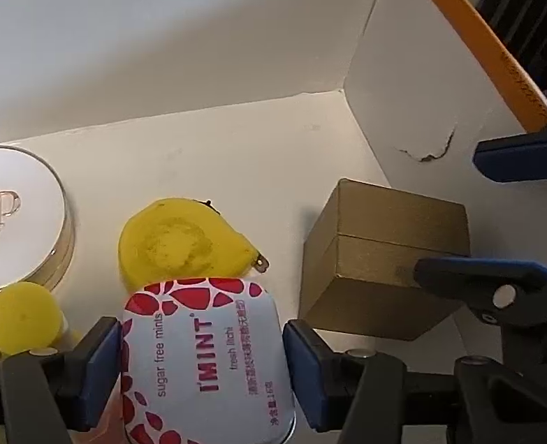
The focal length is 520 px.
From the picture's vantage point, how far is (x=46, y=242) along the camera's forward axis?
0.20 metres

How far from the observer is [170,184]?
0.832ft

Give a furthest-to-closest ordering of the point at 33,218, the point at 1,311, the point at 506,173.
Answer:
1. the point at 33,218
2. the point at 506,173
3. the point at 1,311

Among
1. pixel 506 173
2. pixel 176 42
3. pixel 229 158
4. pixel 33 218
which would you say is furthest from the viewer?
pixel 229 158

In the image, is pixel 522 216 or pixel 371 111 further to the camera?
pixel 371 111

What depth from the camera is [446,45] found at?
0.21 meters

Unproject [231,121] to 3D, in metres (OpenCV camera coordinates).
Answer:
(-0.022, -0.054, 0.281)

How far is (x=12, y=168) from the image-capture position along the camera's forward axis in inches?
8.34

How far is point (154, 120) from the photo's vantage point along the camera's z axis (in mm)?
272

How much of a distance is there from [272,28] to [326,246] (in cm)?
11.7

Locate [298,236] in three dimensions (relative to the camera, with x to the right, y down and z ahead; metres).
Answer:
(0.012, 0.007, 0.254)

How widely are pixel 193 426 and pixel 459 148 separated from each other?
0.533 feet

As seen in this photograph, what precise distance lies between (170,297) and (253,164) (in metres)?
0.14

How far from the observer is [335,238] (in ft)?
0.61

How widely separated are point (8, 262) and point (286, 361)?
0.12 metres

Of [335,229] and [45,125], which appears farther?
[45,125]

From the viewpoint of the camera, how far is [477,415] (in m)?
0.08

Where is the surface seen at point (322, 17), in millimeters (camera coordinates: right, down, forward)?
(26, -102, 249)

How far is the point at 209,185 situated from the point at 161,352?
0.14 meters

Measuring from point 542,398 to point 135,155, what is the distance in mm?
222

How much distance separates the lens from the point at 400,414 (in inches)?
3.18

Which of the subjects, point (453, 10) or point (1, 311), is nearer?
point (1, 311)

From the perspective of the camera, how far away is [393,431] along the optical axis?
0.08 m
